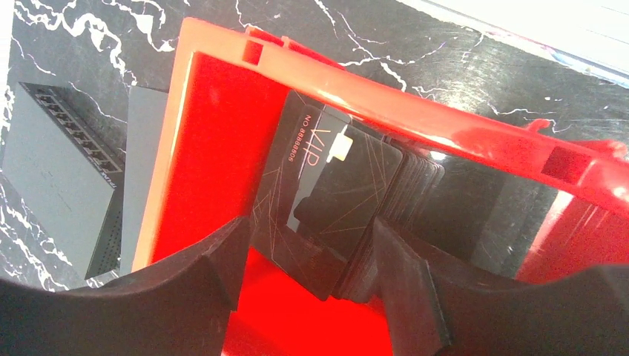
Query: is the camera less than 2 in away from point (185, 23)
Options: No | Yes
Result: No
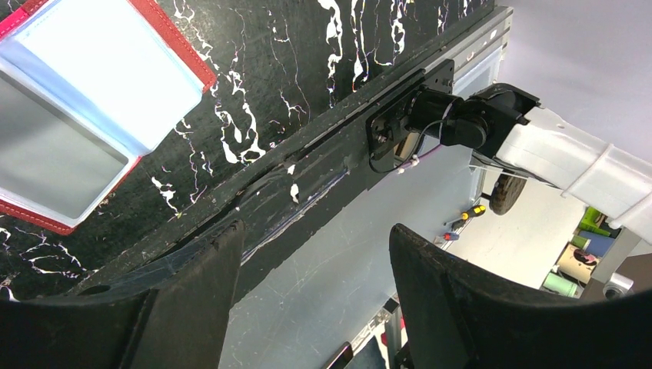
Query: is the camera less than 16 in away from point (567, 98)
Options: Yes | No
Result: No
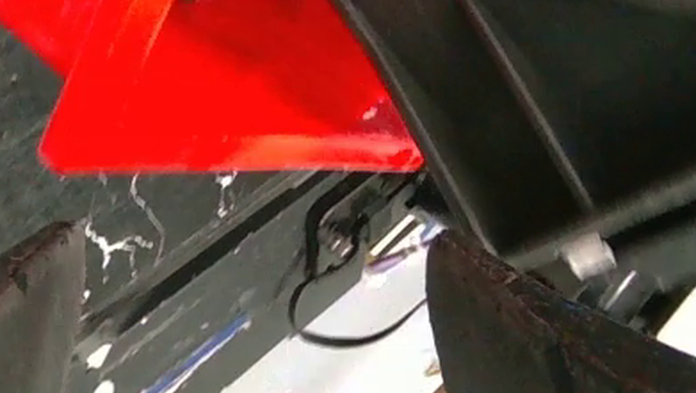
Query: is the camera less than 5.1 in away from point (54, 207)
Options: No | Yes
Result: No
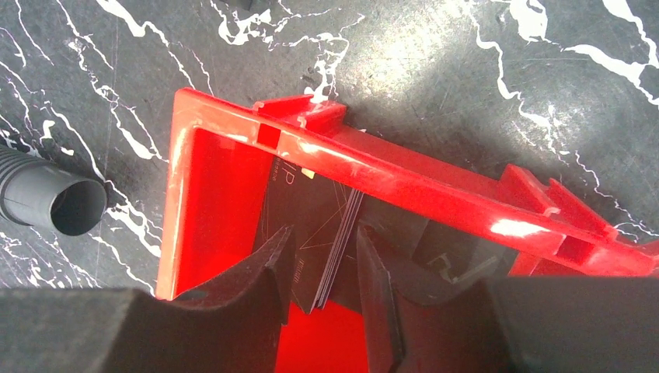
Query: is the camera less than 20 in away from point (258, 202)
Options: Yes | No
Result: Yes
